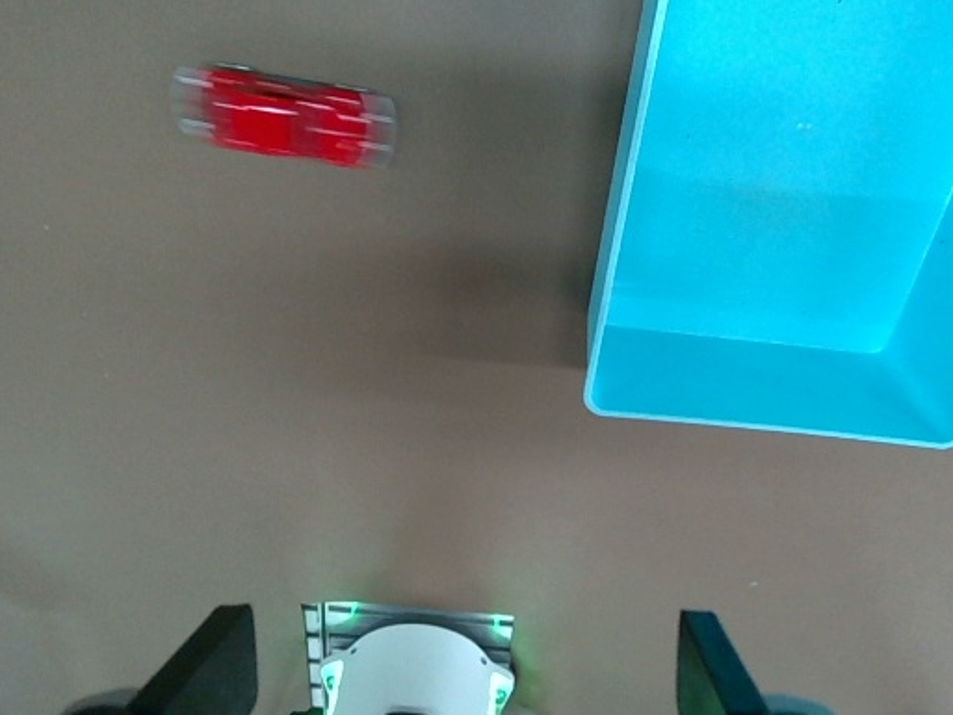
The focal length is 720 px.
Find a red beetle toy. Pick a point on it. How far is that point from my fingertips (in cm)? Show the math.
Where the fingertips would meet: pixel (473, 628), depth: about 16.4 cm
Red beetle toy: pixel (285, 116), depth: about 41.6 cm
Ahead = object depth - fingertip depth = 41.6 - 16.4 = 25.2 cm
Right of the fingertips: about -12.6 cm
Down from the fingertips: about -20.6 cm
Straight-line distance = sqrt(ahead^2 + right^2 + down^2) = sqrt(25.2^2 + (-12.6)^2 + (-20.6)^2) = 34.9 cm
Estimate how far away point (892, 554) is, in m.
0.621
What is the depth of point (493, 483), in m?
0.585
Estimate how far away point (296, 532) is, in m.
0.613
